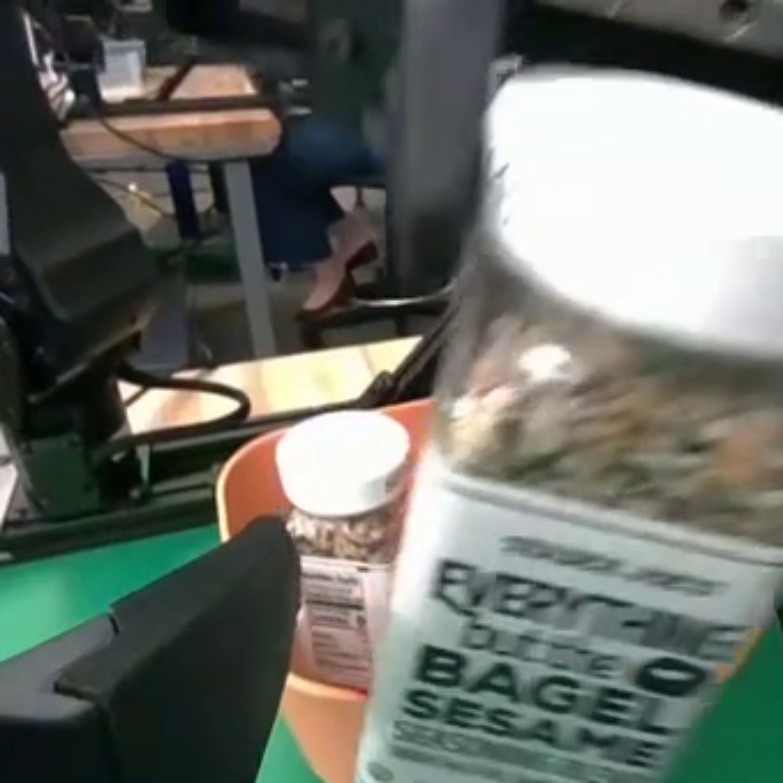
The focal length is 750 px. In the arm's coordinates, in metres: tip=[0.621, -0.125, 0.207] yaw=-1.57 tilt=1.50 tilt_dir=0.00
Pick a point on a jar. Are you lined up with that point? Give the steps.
Jar: pixel (647, 463)
Where the gripper would land if lowered straight down: (535, 553)
Gap right in the image ≈ 0.011 m
Gap up in the image ≈ -0.020 m (measured parallel to the ground, though from here the point appears above the landing spot)
Image right, in the arm's axes = (cos(yaw), sin(yaw)) = (cos(-1.57), sin(-1.57)) = (0.001, -1.000)
Image up, in the arm's axes = (-sin(yaw), cos(yaw)) = (1.000, 0.001)
Move = gap right · image right + gap up · image up = 0.011 · (0.001, -1.000) + (-0.020) · (1.000, 0.001) = (-0.020, -0.011) m
Target = tip + move = (0.621, -0.125) + (-0.020, -0.011) = (0.601, -0.136) m
Distance to move = √((-0.020)² + (-0.011)²) = 0.023 m
Lined up (within 0.02 m)? 0.023 ≥ 0.02, so no
